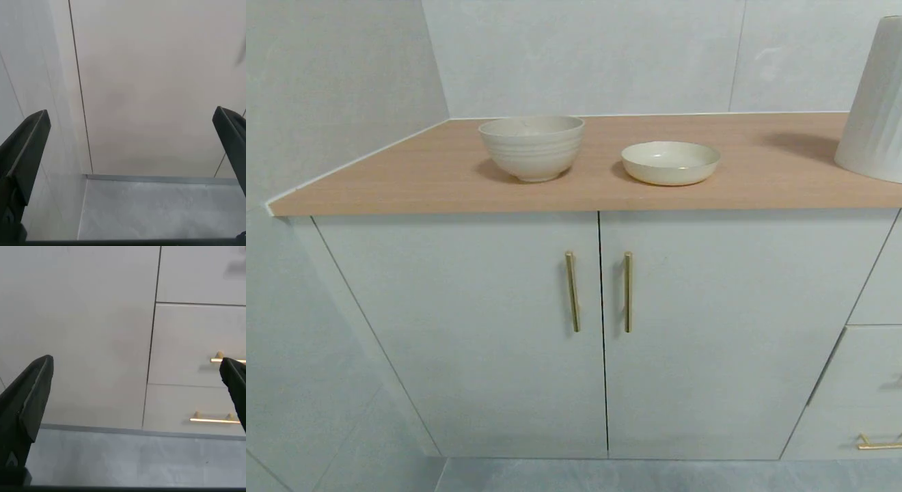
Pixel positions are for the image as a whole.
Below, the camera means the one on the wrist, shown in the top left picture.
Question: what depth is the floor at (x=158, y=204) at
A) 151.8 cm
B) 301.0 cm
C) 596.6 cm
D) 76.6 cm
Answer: D) 76.6 cm

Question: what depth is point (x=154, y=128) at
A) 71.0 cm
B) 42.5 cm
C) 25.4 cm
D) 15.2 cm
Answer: A) 71.0 cm

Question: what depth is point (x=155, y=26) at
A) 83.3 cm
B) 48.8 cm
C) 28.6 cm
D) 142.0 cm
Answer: B) 48.8 cm

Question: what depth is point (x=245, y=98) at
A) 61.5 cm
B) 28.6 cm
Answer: A) 61.5 cm

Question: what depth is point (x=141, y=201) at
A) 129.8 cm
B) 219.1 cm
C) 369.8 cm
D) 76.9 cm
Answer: D) 76.9 cm

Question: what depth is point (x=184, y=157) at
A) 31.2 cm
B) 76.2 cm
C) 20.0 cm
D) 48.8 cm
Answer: B) 76.2 cm

